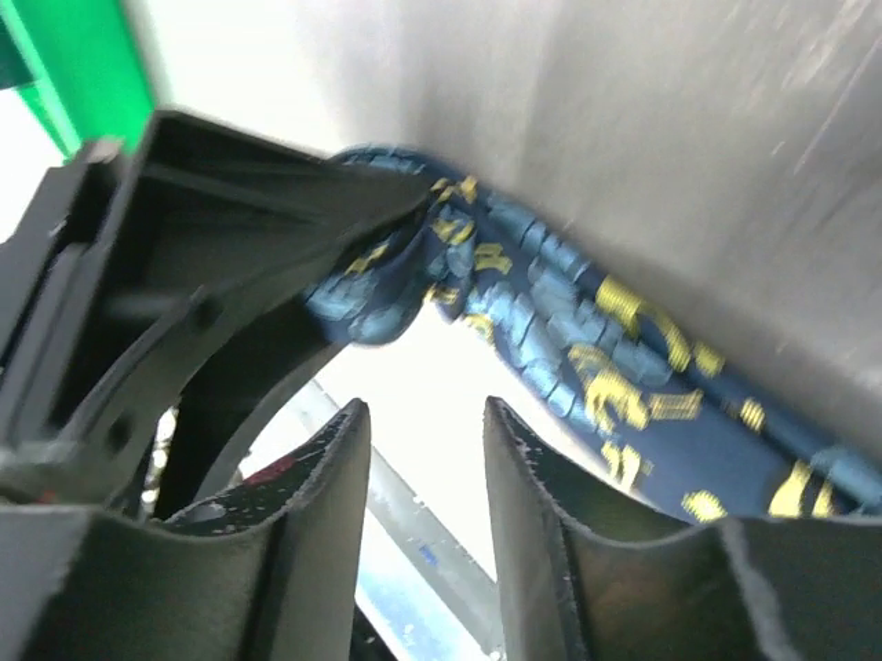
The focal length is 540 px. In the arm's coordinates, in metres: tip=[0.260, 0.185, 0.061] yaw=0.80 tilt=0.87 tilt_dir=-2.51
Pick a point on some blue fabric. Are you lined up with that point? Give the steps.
Blue fabric: pixel (684, 433)
Going straight down, the gripper lands at: (516, 349)
Offset right in the picture: about 0.053 m
Offset up in the picture: about 0.011 m (as if seen from straight overhead; perspective puts the point's pixel below the landing spot)
Picture right, in the arm's axes = (cos(yaw), sin(yaw)) = (cos(0.80), sin(0.80)) = (0.697, 0.717)
Picture up, in the arm's axes = (-sin(yaw), cos(yaw)) = (-0.717, 0.697)
Move = offset right * picture right + offset up * picture up = 0.053 * (0.697, 0.717) + 0.011 * (-0.717, 0.697) = (0.029, 0.046) m
Goal = tip + move = (0.260, 0.185) + (0.029, 0.046) = (0.289, 0.231) m
Length of the move = sqrt(0.029^2 + 0.046^2) = 0.054 m
Lined up (within 0.02 m)? 0.054 >= 0.02, so no
